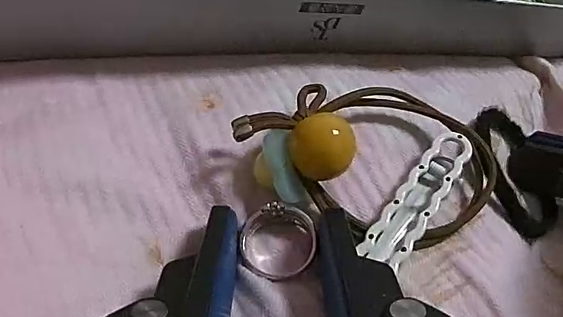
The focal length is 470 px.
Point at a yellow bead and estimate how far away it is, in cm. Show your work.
Pixel: (320, 141)
Edges: (290, 156), (354, 137)
Apparent size = sqrt((354 - 290)**2 + (156 - 137)**2) = 67 px
Physical size ~ 1.7 cm
Distance = focal length * physical size / apparent size = 470 * 1.7 / 67 = 11.9 cm
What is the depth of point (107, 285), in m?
0.093
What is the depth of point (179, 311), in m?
0.078
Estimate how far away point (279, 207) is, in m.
0.115
